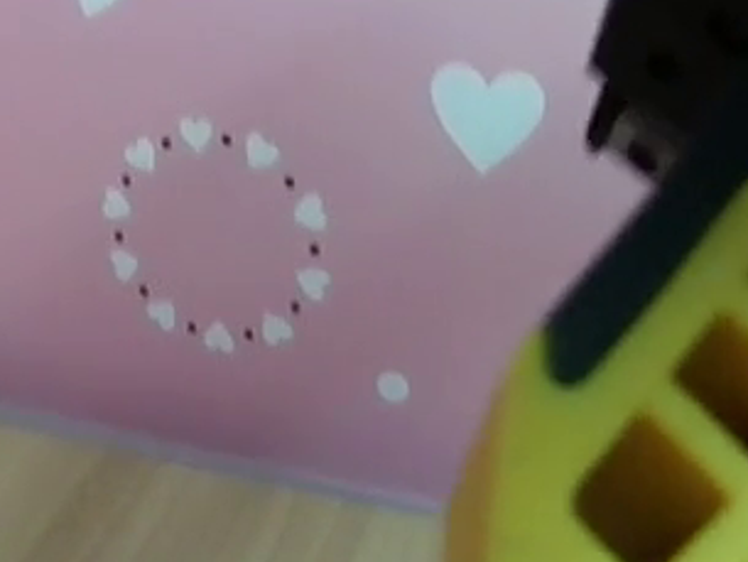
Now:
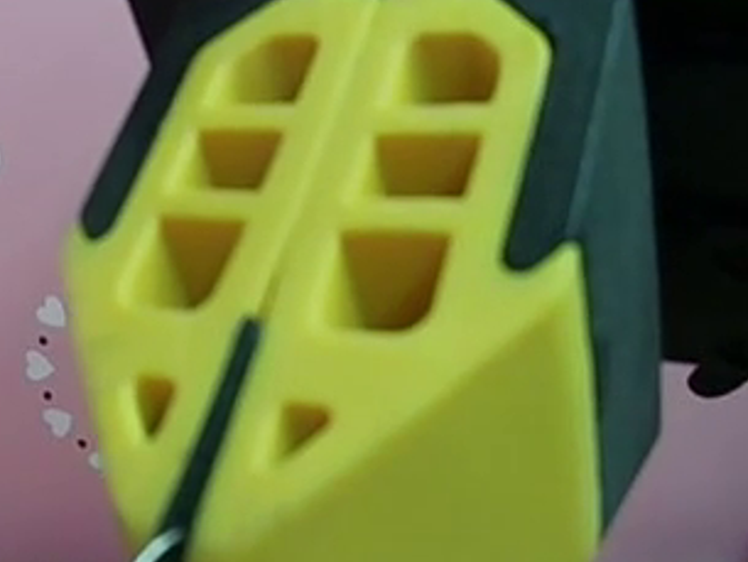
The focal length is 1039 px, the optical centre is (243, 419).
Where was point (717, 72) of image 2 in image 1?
moved
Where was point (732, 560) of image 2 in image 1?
out of view
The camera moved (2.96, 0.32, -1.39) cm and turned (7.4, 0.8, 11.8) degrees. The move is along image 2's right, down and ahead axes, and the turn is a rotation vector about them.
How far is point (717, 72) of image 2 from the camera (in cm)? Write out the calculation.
Same point in image 1: it moved, so can't triangulate
Estimated depth ≈ 10.9 cm
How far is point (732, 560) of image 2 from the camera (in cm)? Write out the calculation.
Same point in image 1: out of view, so can't triangulate
Estimated depth ≈ 66.7 cm
